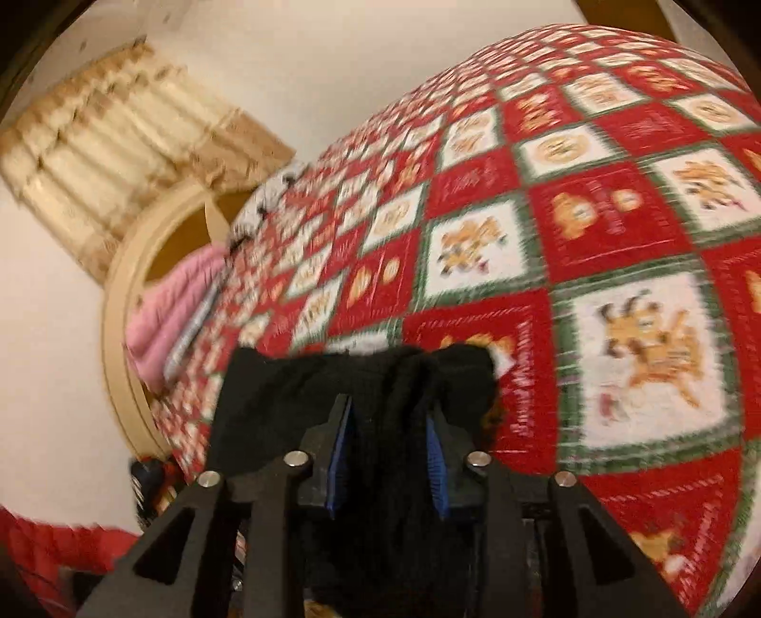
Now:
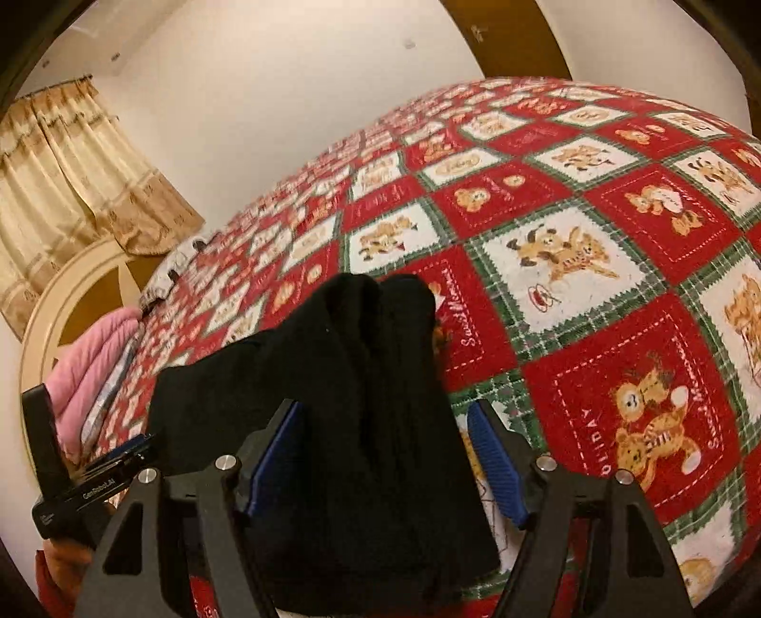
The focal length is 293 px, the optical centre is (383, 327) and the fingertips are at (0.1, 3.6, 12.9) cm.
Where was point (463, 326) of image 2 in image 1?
[520, 409]
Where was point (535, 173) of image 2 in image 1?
[652, 194]
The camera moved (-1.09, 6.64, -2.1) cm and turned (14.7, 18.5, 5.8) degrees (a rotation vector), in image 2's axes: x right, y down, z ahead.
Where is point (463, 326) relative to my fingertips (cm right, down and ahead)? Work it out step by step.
In image 1: (520, 409)
Lens distortion: large, but it has little effect on this depth
With the camera's turn undone = (520, 409) rotated by (-14.7, -18.5, -5.8) degrees = (435, 475)
Disparity in y = 475 - 326 = 149 px
Pixels from centre = 475 - 327 = 148 px
Depth = (focal length * move down - pixels from centre * move ahead) / disparity = (293 * 6.64 - 148 * (-2.1)) / 149 = (1945.52 - (-310.8)) / 149 = 2256.32 / 149 = 15.1 cm
Right of the camera ~ 4.3 cm
Down from the camera ~ 0.0 cm
From the fingertips = (right, down, depth) - fingertips = (4.3, 0.0, 15.1) - (0.1, 3.6, 12.9) = (4.2, -3.6, 2.2) cm
Between the fingers? no
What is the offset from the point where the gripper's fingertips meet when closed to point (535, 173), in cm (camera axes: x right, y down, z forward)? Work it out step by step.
In image 1: (652, 194)
Lens distortion: too large to triangulate
Depth by eye ~ 19.5 cm
Right of the camera ~ 12.6 cm
Down from the camera ~ -12.8 cm
From the fingertips = (right, down, depth) - fingertips = (12.6, -12.8, 19.5) - (0.1, 3.6, 12.9) = (12.5, -16.4, 6.6) cm
Between the fingers? no
